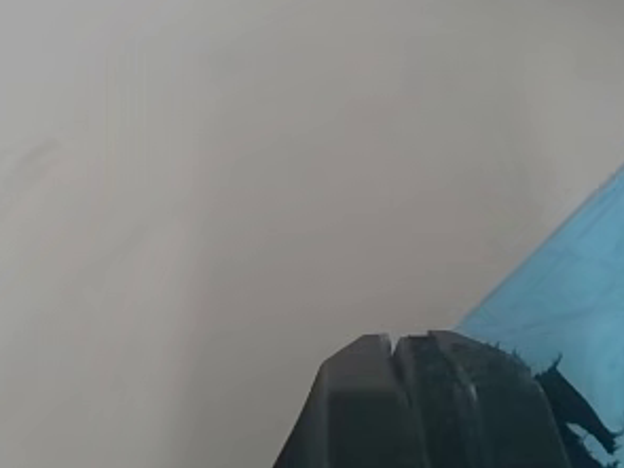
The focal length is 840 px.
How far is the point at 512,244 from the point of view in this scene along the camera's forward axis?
0.103m

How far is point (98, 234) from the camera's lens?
0.122 meters

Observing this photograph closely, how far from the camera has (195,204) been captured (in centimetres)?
12.1

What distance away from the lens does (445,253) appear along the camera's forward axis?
106mm

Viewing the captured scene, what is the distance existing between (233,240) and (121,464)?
0.033m

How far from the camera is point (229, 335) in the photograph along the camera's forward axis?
107mm

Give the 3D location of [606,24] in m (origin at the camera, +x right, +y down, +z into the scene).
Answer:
(0.043, -0.030, 0.120)

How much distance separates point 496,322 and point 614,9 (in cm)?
5.4

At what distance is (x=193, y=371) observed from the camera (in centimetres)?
10.5

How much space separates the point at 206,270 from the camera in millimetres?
114

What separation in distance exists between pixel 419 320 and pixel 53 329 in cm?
5.0

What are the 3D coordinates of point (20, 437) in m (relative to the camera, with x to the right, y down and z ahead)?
(-0.037, 0.026, 0.106)

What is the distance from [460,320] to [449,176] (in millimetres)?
22

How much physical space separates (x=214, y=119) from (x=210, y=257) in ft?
0.083

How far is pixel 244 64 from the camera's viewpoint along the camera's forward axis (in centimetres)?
13.5

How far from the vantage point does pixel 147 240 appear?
0.391 feet

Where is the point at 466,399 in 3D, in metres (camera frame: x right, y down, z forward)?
(0.013, 0.014, 0.070)

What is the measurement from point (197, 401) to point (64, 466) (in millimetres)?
18
